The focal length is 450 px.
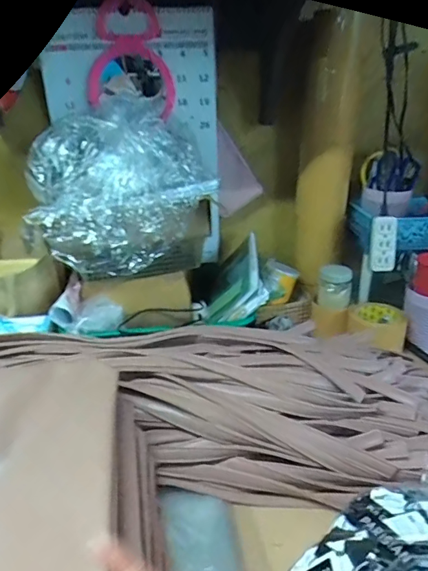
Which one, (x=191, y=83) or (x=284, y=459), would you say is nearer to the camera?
(x=284, y=459)

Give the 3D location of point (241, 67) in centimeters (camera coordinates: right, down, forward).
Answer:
(5.2, -41.1, 84.8)

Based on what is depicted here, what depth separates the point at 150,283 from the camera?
0.820 metres

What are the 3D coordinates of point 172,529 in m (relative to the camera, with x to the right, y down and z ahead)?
(-0.045, 0.267, 0.490)

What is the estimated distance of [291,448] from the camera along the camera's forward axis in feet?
1.805

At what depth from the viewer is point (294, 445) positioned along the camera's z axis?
0.552 metres

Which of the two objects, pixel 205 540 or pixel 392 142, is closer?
pixel 205 540

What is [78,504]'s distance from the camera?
1.208 ft

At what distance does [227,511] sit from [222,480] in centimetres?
3.5

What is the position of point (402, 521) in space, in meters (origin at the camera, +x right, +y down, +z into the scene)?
(0.190, 0.238, 0.453)

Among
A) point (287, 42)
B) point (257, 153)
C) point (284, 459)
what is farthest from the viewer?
point (257, 153)

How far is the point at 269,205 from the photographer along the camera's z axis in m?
1.010

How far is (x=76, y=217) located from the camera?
25.36 inches

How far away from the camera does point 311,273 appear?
1.061 metres

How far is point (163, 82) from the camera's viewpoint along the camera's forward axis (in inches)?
32.80

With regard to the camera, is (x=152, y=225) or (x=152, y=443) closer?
(x=152, y=443)

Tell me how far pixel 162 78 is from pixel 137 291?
396mm

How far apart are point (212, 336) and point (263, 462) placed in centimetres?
20.9

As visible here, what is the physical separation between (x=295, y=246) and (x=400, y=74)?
410 millimetres

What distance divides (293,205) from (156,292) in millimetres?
360

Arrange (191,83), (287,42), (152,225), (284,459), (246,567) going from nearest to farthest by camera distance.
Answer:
(246,567) → (284,459) → (152,225) → (287,42) → (191,83)

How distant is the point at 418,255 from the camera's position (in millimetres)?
841

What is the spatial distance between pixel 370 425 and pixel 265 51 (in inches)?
24.46
